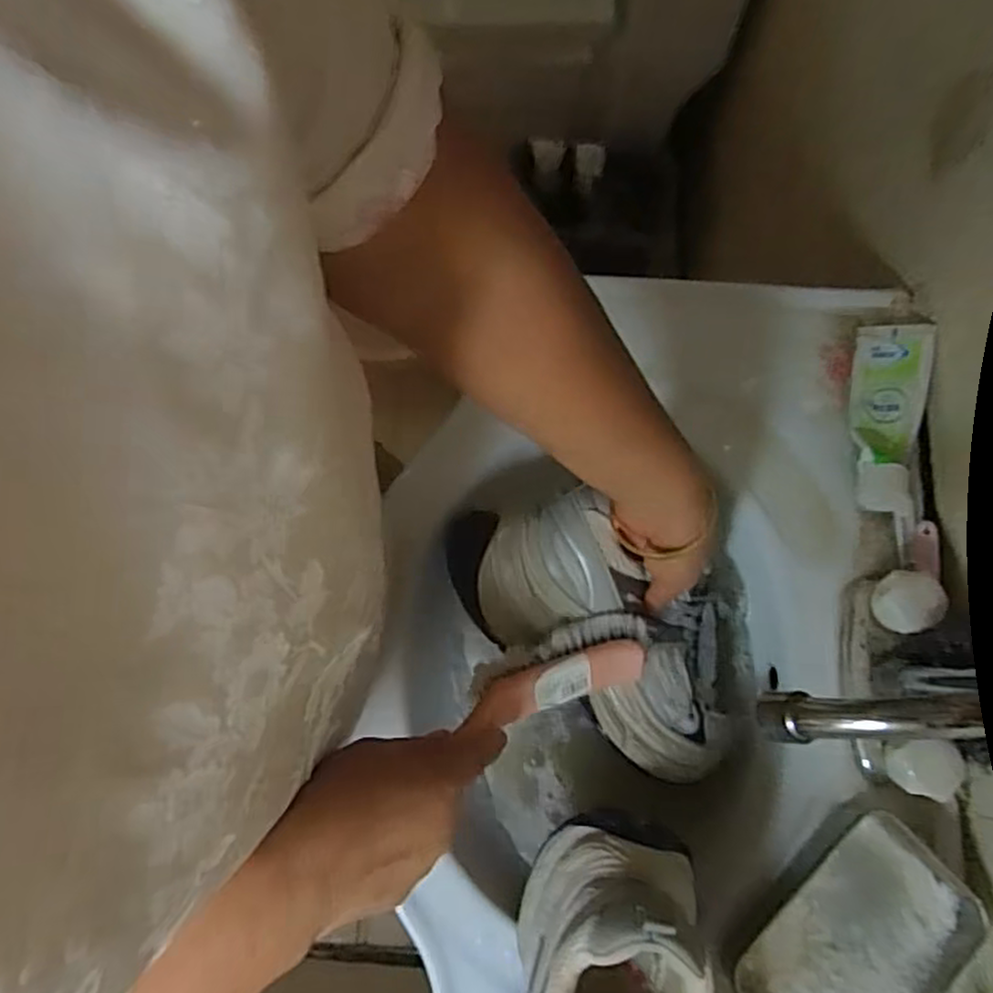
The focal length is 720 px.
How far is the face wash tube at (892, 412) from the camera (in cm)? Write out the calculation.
Endpoints: (877, 324), (860, 483)
True size ~ 11.8 cm
Apparent size = sqrt((877 - 860)**2 + (483 - 324)**2) = 160 px
Distance = focal length * true size / apparent size = 720 * 11.8 / 160 = 53.1 cm
